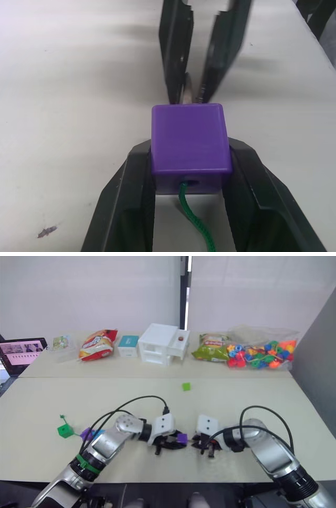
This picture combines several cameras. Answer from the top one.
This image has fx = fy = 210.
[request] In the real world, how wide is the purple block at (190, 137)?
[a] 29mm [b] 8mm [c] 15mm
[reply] [a]
